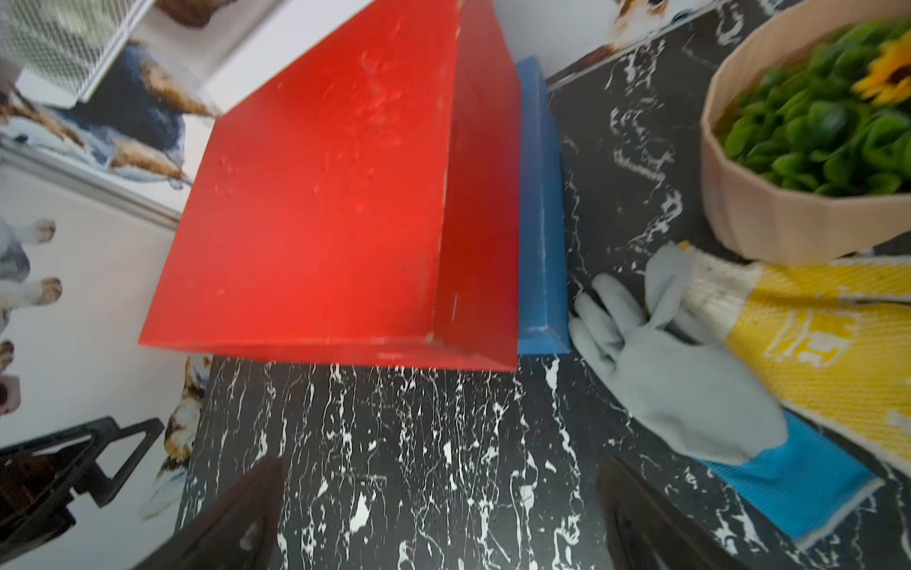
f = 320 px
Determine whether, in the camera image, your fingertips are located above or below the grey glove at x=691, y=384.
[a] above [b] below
[b]
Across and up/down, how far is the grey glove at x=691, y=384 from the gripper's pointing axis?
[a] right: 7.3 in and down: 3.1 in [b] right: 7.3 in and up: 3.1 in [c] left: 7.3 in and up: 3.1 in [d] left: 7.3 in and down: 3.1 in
[a]
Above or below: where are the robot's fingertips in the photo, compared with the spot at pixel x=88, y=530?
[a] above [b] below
[a]
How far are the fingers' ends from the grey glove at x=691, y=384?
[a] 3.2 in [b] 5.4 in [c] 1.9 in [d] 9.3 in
[d]
